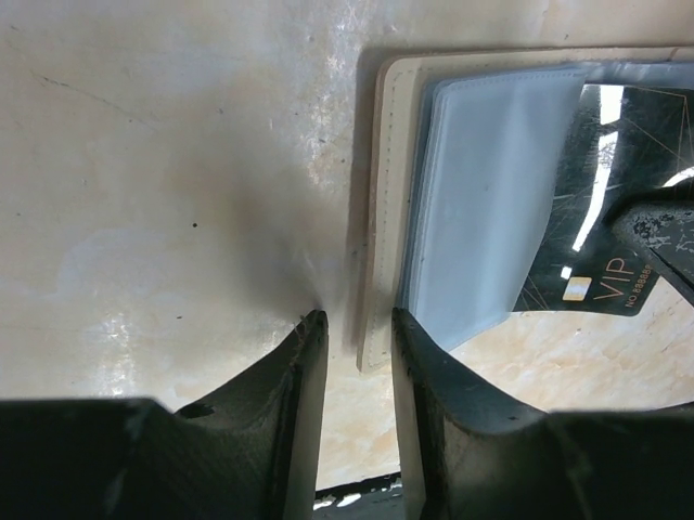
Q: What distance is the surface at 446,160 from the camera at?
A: around 12.9 cm
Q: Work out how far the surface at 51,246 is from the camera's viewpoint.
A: around 10.8 cm
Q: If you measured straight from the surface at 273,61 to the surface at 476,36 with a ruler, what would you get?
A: around 5.3 cm
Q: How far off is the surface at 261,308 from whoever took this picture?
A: around 14.1 cm
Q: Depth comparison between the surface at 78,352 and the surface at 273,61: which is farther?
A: the surface at 78,352
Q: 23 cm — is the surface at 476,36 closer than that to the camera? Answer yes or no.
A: yes
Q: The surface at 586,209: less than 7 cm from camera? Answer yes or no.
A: no
